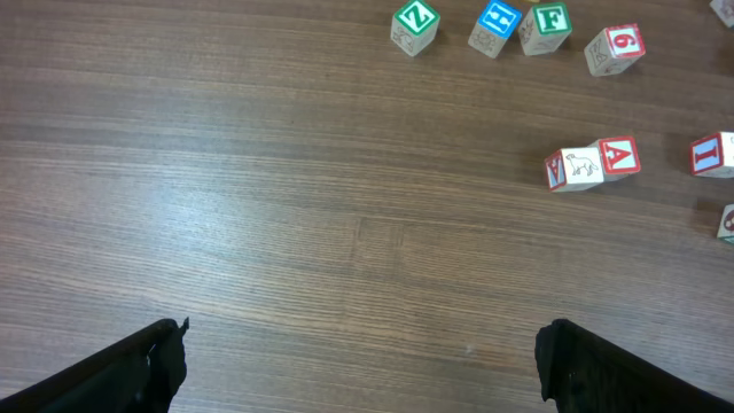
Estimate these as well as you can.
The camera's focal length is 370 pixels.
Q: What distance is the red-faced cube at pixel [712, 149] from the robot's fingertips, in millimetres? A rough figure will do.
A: roughly 357 millimetres
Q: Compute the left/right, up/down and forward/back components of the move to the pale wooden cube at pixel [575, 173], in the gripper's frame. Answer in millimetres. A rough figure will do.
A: You'd move 161 millimetres right, 31 millimetres down and 201 millimetres forward.
